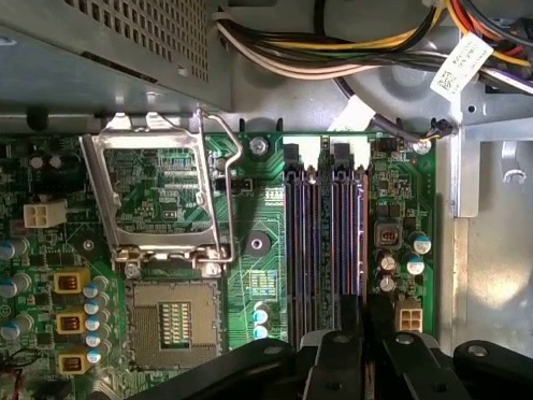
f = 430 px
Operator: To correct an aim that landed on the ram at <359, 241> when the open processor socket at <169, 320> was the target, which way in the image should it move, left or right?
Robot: Left
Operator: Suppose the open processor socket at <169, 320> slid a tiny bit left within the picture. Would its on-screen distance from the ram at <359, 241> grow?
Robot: Yes
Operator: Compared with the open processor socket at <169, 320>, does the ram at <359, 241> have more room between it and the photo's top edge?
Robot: No
